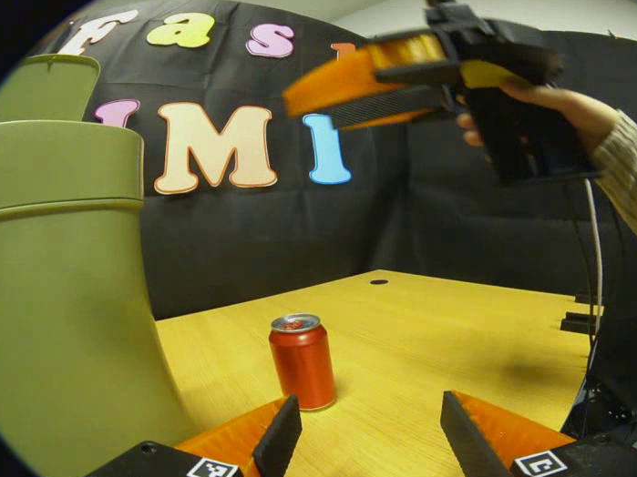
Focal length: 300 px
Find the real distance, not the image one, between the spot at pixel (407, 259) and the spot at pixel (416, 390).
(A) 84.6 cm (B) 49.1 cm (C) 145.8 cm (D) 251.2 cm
A

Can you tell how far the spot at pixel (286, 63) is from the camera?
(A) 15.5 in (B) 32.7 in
B

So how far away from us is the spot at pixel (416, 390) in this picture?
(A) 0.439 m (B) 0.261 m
B

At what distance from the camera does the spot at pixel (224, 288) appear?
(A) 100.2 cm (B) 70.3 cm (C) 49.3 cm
B

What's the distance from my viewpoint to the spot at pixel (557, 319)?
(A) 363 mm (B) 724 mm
A

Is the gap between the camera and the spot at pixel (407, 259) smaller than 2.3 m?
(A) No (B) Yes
B

